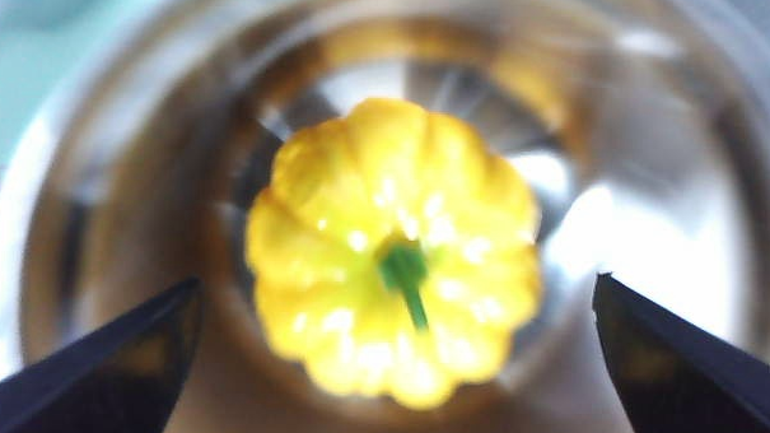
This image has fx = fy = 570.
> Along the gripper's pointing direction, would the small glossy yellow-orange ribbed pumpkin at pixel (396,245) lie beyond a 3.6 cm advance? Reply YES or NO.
NO
